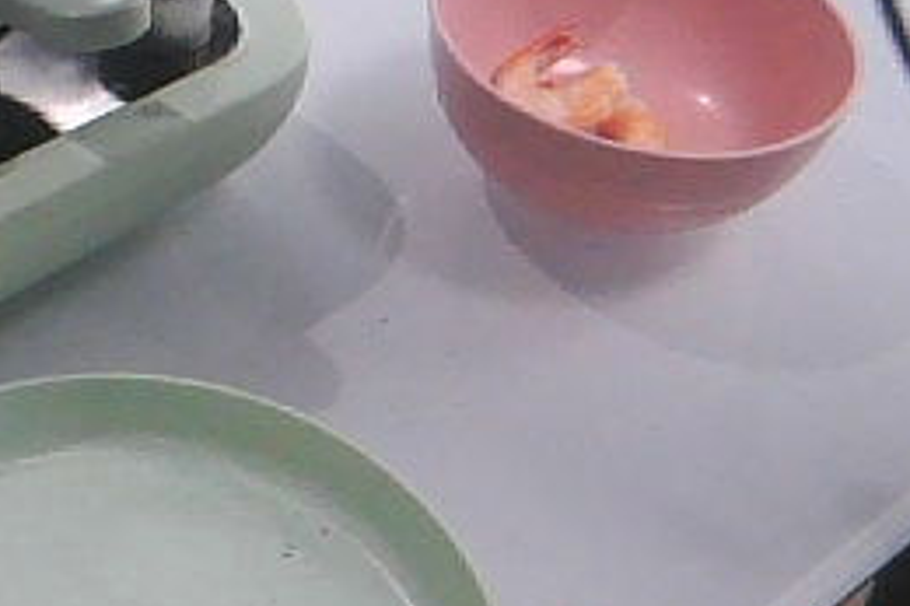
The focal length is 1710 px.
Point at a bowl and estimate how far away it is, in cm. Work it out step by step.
Position in the image: (722, 36)
Edges: (435, 70), (859, 70)
Apparent size = 859 - 435 = 424 px
True size ~ 13.3 cm
Distance from the camera = focal length * true size / apparent size = 1710 * 13.3 / 424 = 53.6 cm
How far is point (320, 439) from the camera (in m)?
0.45
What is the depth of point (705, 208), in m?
0.51
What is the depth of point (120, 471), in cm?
46.1
